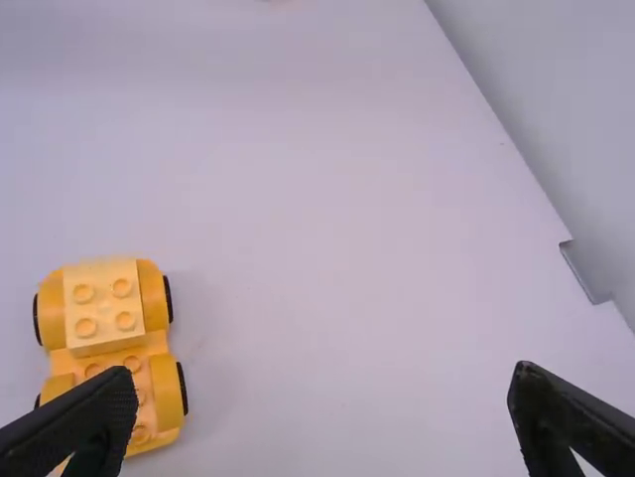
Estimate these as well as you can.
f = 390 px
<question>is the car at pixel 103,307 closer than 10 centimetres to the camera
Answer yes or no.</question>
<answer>no</answer>
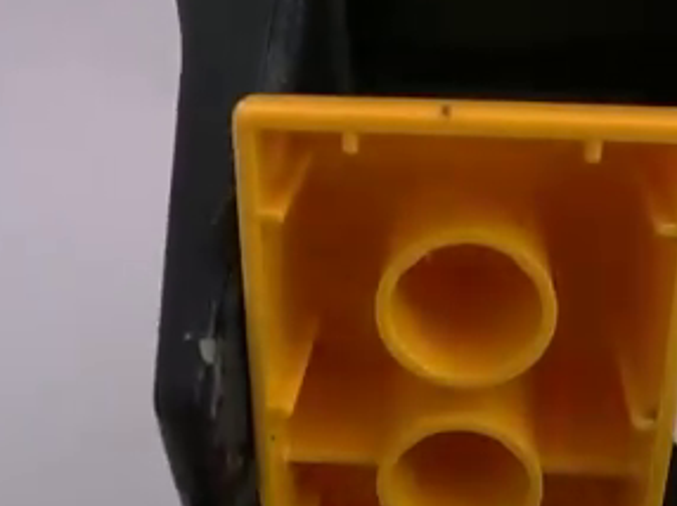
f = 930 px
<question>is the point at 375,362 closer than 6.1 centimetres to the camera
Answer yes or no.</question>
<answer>no</answer>
